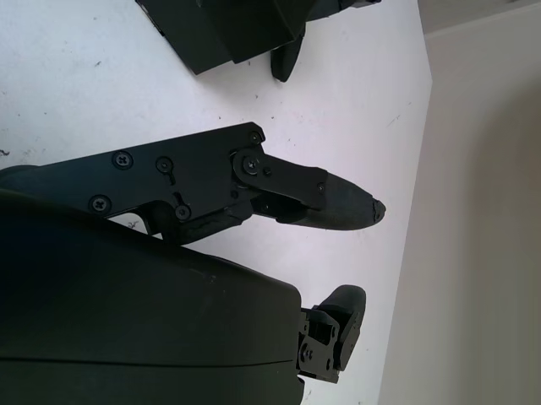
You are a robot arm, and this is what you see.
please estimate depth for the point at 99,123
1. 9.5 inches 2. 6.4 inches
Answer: 2
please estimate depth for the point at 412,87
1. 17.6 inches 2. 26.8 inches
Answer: 2
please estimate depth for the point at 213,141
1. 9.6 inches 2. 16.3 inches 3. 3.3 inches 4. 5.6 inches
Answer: 3
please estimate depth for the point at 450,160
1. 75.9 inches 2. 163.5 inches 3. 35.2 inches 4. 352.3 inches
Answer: 3
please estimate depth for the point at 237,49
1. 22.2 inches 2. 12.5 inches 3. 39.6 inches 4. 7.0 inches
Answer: 4
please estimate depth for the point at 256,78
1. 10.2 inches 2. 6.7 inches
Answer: 1
